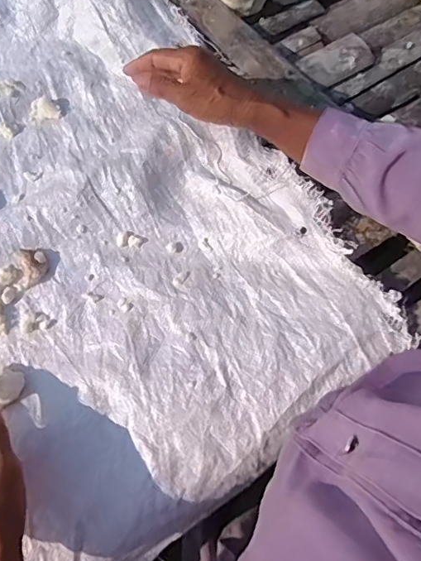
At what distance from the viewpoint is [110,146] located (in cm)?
57.6

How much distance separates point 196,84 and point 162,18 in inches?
9.54

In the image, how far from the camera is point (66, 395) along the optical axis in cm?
47.2

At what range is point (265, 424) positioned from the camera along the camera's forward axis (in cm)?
47.0

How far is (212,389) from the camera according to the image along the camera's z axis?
47.0cm

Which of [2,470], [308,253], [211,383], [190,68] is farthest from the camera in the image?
[308,253]

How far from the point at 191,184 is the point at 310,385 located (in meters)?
0.256

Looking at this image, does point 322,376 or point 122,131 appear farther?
point 122,131

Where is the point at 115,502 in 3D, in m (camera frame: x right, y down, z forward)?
(-0.088, 0.193, 0.445)

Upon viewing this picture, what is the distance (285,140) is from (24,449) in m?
0.381

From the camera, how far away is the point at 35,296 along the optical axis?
0.520 meters

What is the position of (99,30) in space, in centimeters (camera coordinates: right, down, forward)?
(-15.1, -34.5, 57.9)

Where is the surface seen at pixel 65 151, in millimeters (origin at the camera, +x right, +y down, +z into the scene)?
(-191, -169, 573)

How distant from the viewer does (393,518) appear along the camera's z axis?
231 mm

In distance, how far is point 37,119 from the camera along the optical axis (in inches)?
23.21

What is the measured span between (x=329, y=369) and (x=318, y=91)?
1.073 ft

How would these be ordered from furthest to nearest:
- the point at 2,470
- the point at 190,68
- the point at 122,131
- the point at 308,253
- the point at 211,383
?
the point at 122,131 > the point at 308,253 > the point at 211,383 > the point at 190,68 > the point at 2,470

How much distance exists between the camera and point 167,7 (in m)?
0.599

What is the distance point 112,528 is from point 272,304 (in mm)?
252

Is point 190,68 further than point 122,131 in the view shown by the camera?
No

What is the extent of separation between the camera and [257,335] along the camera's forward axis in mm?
488

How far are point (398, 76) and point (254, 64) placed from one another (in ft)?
0.634

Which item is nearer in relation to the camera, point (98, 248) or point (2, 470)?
point (2, 470)
